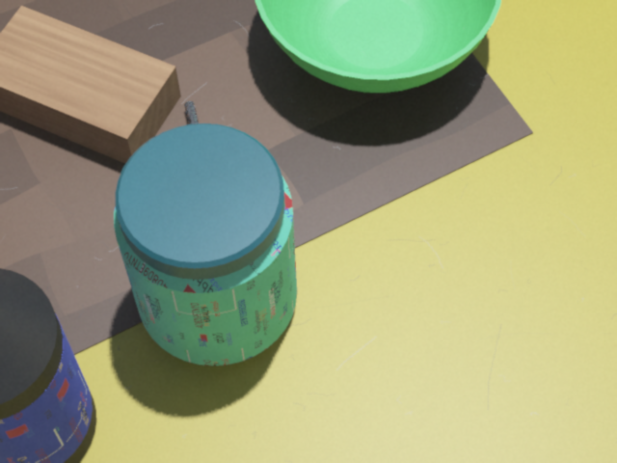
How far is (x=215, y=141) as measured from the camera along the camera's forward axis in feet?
1.939

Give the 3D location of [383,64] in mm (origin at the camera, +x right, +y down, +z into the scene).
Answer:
(44, -99, 742)

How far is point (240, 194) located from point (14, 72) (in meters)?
0.206

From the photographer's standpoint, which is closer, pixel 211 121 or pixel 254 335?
pixel 254 335

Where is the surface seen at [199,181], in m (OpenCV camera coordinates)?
(-0.051, -0.023, 0.580)

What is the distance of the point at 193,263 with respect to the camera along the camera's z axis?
0.559m

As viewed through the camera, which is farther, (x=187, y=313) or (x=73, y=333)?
(x=73, y=333)

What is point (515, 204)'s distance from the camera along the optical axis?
699 millimetres

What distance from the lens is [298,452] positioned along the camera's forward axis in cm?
62.9

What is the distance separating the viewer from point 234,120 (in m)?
0.729

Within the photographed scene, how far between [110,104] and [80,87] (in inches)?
0.85

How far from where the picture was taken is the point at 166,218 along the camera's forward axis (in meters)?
0.571

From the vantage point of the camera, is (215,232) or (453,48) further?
(453,48)

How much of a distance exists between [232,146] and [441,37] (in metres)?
0.210

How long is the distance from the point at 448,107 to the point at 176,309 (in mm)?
227

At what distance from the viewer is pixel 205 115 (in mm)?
731

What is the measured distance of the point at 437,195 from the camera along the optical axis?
70.2cm

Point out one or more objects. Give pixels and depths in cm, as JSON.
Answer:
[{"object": "jar", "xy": [207, 242], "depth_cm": 56.4}]
